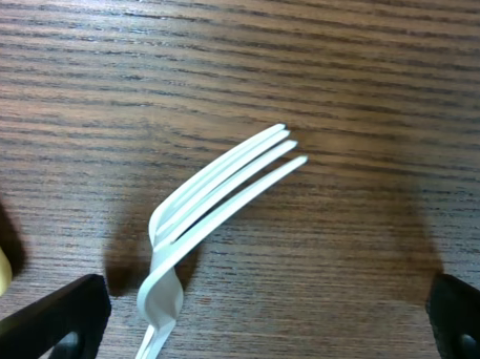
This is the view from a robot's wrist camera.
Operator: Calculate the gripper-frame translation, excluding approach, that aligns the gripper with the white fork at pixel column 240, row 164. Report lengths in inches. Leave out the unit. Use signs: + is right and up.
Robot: [-0.3, +1.4]
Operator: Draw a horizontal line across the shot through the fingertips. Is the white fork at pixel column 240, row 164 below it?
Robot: no
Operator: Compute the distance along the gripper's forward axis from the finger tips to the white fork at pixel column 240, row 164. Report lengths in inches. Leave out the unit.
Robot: 0.3
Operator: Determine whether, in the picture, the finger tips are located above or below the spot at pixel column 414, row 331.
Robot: above
